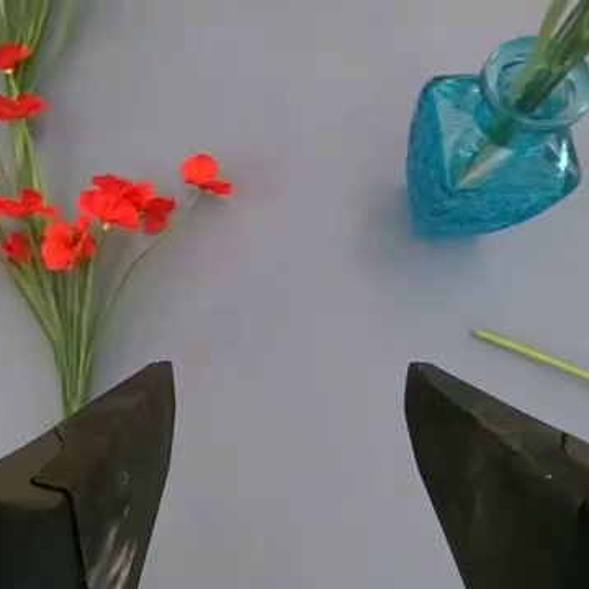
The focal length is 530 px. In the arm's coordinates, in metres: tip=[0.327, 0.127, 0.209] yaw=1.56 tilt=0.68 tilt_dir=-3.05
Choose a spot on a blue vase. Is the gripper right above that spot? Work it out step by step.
Blue vase: at (494, 139)
Going straight down, the gripper lands at: (291, 440)
Offset right in the image ≈ 0.093 m
Offset up in the image ≈ 0.124 m
Image right, in the arm's axes = (cos(yaw), sin(yaw)) = (cos(1.56), sin(1.56)) = (0.011, 1.000)
Image up, in the arm's axes = (-sin(yaw), cos(yaw)) = (-1.000, 0.011)
Move = offset right × image right + offset up × image up = 0.093 × (0.011, 1.000) + 0.124 × (-1.000, 0.011) = (-0.123, 0.094) m
Target = tip + move = (0.327, 0.127) + (-0.123, 0.094) = (0.204, 0.221) m
Distance to move = √((-0.123)² + 0.094²) = 0.155 m
Lined up (within 0.02 m)? 0.155 ≥ 0.02, so no
